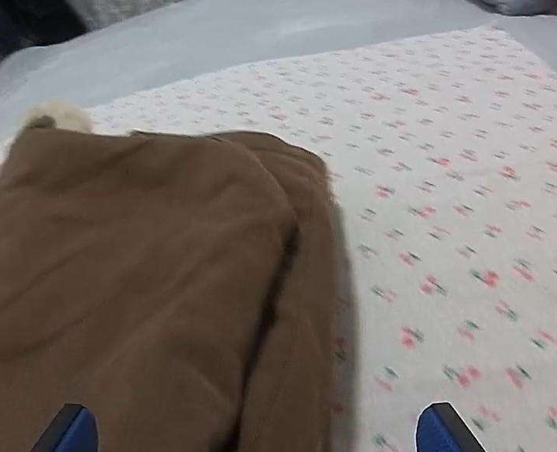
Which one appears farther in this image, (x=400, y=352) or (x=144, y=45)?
(x=144, y=45)

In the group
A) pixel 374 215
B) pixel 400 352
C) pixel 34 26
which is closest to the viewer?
pixel 400 352

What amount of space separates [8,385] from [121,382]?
85 mm

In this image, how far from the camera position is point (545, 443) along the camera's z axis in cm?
20.4

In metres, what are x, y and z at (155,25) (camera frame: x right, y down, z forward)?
(-0.330, -0.564, 1.211)

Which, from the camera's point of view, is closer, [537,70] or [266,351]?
[266,351]

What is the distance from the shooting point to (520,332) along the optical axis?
10.30 inches

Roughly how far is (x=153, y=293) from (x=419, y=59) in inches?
20.25

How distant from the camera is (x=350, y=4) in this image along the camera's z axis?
0.903 metres

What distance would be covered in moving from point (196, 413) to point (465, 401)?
15.1 centimetres

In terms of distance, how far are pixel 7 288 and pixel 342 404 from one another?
0.709 ft

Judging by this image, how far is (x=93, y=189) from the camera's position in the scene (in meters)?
0.310

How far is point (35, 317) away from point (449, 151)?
1.220ft

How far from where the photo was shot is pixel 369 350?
28.0 cm

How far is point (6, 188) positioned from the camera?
328 millimetres

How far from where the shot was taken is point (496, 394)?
9.25 inches

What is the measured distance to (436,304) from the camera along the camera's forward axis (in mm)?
296

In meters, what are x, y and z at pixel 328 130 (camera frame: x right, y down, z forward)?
(0.054, -0.104, 0.506)

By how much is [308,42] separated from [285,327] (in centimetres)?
64.1

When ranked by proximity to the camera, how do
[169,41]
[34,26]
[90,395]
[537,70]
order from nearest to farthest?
[90,395] → [537,70] → [169,41] → [34,26]

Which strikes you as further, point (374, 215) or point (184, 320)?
point (374, 215)

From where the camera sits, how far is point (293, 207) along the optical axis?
299 millimetres

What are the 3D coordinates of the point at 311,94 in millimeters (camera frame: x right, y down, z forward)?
(42, -168, 590)
